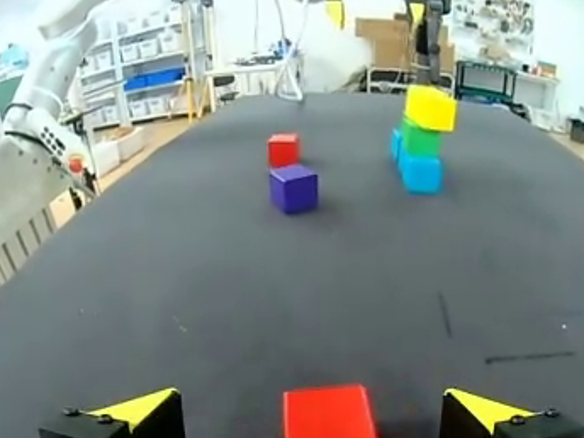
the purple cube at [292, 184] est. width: 0.037 m.
